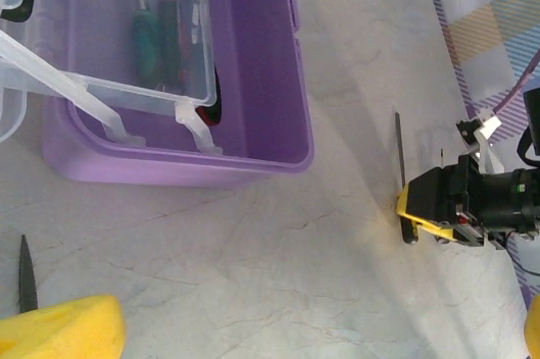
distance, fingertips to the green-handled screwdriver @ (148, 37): 24.9 centimeters
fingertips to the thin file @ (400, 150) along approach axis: 39.2 centimeters
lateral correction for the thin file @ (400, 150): Right
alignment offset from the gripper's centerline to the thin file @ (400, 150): Right 10.0 centimeters / down 13.0 centimeters
